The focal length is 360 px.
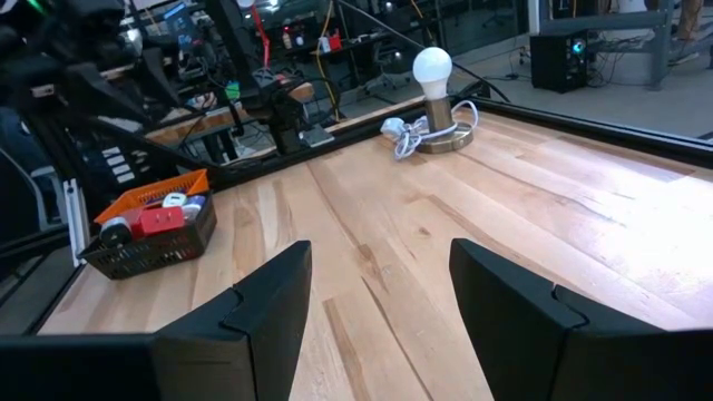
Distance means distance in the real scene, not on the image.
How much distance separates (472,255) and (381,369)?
19.9cm

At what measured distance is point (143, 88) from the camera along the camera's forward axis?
447 mm

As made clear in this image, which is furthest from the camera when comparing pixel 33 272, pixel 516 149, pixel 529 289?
pixel 33 272

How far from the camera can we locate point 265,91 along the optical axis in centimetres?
62.7

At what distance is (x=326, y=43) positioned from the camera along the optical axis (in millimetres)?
3801

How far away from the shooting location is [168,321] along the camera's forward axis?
37.1 centimetres

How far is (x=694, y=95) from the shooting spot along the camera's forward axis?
241.4cm

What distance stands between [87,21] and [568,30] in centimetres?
356.0

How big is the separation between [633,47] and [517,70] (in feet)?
3.60

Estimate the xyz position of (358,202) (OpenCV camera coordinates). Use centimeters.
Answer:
(0.5, 0.6, 50.0)

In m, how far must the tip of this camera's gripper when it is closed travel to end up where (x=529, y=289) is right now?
0.04

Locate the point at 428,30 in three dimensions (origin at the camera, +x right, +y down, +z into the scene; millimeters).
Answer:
(890, -2014, 4373)

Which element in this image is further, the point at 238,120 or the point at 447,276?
the point at 238,120

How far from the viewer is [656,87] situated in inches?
106.67

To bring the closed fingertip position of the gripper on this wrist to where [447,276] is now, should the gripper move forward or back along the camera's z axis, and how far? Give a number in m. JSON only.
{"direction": "forward", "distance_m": 0.215}

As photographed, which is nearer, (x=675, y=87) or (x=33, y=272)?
(x=33, y=272)

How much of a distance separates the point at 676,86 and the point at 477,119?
9.813 ft

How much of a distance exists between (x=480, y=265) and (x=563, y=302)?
2.1 centimetres

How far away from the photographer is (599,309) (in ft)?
0.21

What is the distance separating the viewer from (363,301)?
32.5cm

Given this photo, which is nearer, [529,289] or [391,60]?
[529,289]

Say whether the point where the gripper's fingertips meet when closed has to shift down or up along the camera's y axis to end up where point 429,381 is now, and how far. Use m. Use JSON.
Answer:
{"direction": "down", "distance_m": 0.103}

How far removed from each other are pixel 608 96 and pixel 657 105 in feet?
1.30

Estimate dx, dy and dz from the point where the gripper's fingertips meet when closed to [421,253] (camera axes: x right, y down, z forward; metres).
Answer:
(0.057, 0.037, 0.255)

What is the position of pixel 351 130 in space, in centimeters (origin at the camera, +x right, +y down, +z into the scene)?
(-0.6, -13.8, 75.5)

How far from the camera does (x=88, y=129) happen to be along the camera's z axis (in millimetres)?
605

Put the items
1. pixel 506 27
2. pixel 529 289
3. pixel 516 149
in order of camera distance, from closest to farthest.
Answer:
pixel 529 289
pixel 516 149
pixel 506 27
